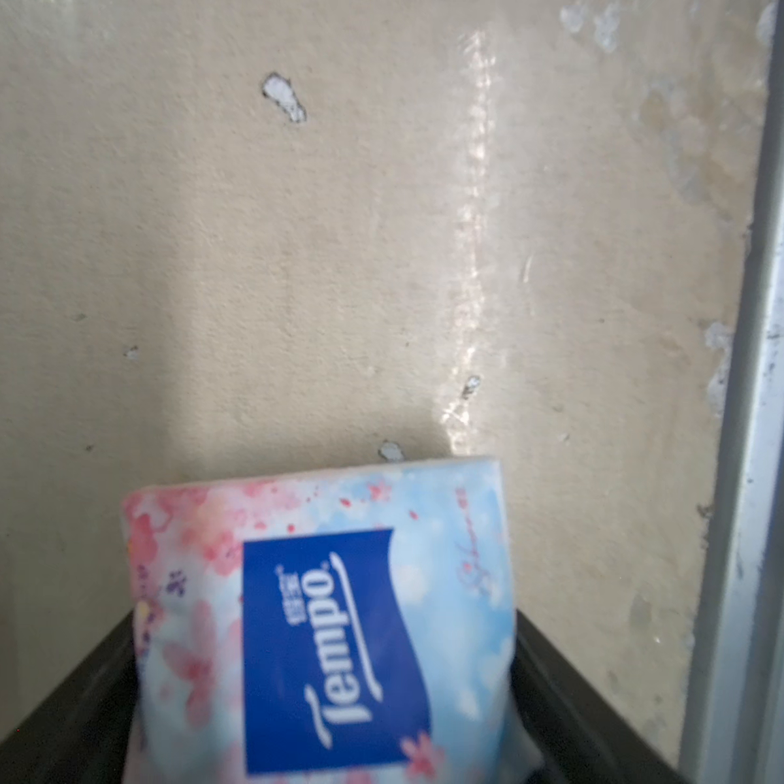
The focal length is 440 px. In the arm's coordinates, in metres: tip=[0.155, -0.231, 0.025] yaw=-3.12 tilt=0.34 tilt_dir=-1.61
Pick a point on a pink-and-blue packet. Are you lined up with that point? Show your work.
Pink-and-blue packet: pixel (311, 612)
Going straight down, the gripper lands at: (329, 627)
Error right in the image: about -0.004 m
Error up in the image: about 0.020 m
Image right, in the arm's axes = (cos(yaw), sin(yaw)) = (cos(-3.12), sin(-3.12)) = (-1.000, -0.022)
Image up, in the arm's axes = (-sin(yaw), cos(yaw)) = (0.022, -1.000)
Move = error right * image right + error up * image up = -0.004 * (-1.000, -0.022) + 0.020 * (0.022, -1.000) = (0.004, -0.020) m
Goal = tip + move = (0.155, -0.231) + (0.004, -0.020) = (0.159, -0.251) m
Distance to move = sqrt(0.004^2 + (-0.020)^2) = 0.02040 m
Lined up (within 0.02 m)? 0.02040 >= 0.02, so no
